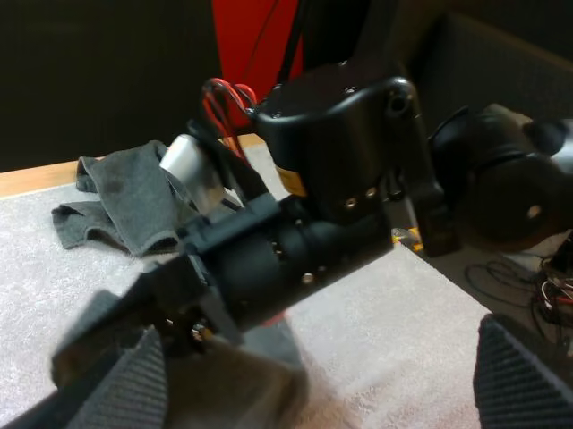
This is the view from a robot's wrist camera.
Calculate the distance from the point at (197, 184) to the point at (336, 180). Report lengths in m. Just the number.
0.081
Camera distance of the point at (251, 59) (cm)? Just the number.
157.4
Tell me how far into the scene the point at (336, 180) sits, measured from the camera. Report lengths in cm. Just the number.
25.8
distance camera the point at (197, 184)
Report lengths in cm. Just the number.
29.5
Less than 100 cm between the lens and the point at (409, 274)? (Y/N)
Y
